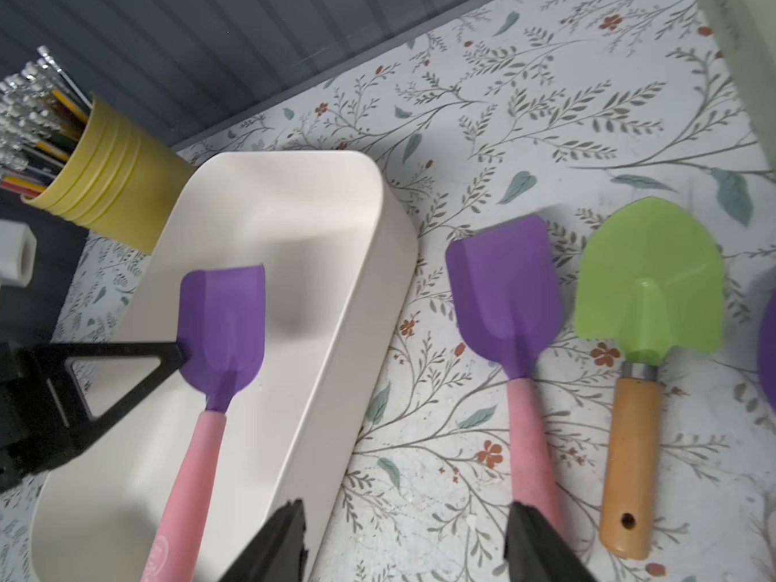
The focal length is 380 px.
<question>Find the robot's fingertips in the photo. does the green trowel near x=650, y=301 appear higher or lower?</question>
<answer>The green trowel near x=650, y=301 is higher in the photo.</answer>
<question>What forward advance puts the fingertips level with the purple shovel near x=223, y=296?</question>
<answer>17.7 centimetres.</answer>
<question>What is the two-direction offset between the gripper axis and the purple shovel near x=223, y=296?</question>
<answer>Move 13.1 centimetres left and 2.4 centimetres down.</answer>
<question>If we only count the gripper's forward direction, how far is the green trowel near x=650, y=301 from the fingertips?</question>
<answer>Close to 13.5 centimetres.</answer>
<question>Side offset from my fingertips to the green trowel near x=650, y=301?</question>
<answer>It's 13.5 centimetres right.</answer>
